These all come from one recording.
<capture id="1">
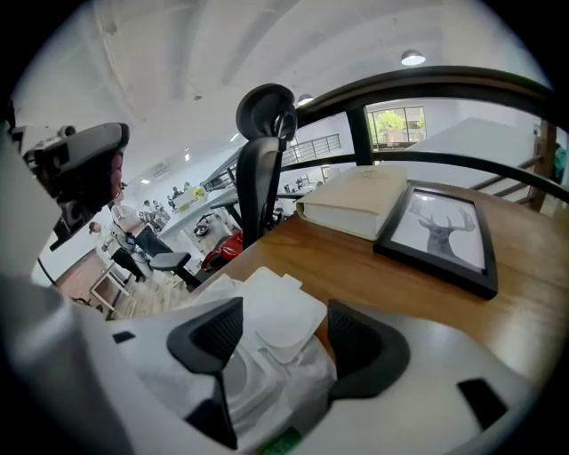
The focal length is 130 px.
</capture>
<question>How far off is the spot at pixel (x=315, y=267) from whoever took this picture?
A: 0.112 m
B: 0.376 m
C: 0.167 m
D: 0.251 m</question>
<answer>C</answer>
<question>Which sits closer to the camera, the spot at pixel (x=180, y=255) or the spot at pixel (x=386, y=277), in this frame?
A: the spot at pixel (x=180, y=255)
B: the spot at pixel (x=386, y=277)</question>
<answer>B</answer>
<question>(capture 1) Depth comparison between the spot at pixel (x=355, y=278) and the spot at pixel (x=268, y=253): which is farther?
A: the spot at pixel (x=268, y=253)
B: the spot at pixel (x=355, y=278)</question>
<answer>A</answer>
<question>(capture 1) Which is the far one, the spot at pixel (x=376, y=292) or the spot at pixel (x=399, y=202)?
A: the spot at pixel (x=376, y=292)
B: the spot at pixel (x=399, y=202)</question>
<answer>B</answer>
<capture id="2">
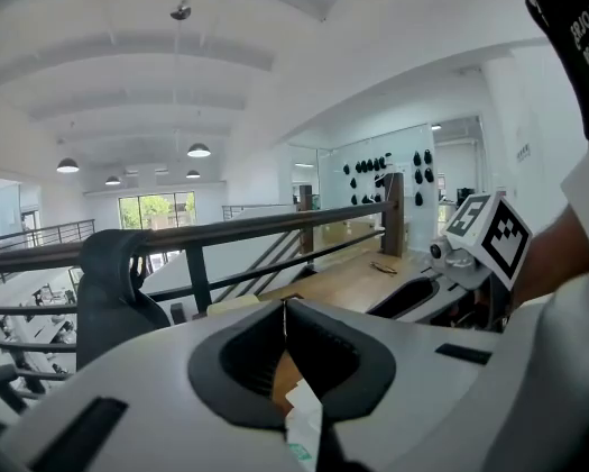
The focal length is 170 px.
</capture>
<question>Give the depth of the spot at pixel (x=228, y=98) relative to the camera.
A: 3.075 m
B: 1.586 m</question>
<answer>A</answer>
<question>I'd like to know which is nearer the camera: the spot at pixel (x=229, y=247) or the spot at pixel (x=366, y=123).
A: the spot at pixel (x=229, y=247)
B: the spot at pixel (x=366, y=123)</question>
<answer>A</answer>
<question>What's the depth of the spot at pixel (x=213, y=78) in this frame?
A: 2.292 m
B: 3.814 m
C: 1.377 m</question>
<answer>A</answer>
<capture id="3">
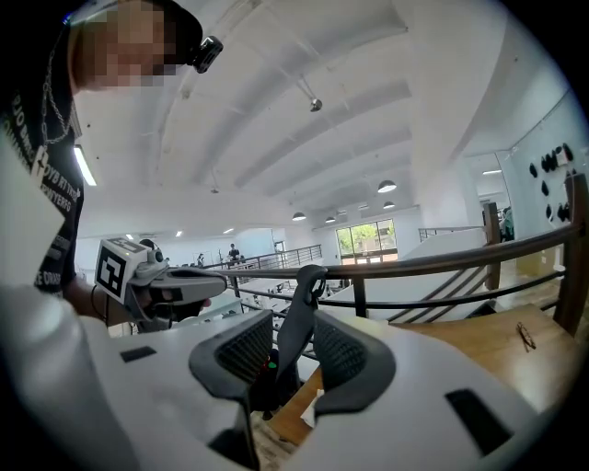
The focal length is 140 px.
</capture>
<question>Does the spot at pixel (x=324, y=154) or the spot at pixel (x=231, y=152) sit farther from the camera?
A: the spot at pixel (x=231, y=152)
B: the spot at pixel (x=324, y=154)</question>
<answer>B</answer>
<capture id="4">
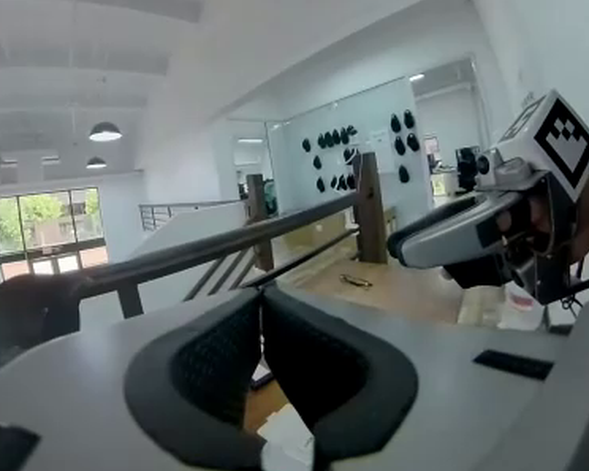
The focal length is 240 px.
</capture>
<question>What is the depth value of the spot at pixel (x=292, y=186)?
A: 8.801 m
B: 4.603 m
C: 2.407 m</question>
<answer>B</answer>
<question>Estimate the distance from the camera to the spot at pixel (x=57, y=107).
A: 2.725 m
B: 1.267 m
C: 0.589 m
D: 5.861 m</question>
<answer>A</answer>
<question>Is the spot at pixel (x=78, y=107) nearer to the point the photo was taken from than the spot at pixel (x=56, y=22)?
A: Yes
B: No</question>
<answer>B</answer>
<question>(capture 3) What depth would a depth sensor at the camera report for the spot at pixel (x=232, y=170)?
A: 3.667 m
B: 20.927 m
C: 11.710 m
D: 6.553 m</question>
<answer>A</answer>
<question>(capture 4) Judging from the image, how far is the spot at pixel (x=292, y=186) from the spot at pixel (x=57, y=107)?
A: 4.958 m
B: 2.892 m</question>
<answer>A</answer>
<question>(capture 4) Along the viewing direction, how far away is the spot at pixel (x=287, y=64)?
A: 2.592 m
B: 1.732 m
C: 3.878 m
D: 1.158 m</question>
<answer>B</answer>
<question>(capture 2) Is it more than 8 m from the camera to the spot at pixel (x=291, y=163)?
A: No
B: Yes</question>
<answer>A</answer>
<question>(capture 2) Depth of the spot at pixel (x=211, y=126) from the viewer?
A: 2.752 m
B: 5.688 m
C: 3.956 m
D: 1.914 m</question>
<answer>C</answer>
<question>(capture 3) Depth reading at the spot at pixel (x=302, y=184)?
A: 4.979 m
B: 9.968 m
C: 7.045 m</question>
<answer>A</answer>
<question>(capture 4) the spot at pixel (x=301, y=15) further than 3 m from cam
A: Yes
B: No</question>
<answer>B</answer>
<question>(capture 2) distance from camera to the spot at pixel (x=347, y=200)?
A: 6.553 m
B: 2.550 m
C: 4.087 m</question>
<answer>C</answer>
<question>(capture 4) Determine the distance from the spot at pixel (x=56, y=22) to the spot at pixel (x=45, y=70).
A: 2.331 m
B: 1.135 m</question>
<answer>B</answer>
